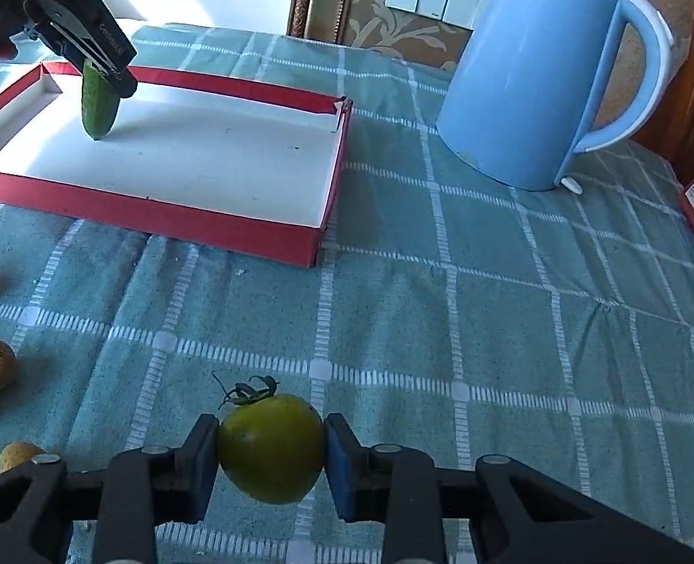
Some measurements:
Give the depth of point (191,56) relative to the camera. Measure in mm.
518 mm

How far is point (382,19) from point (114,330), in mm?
610 mm

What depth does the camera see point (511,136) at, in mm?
447 mm

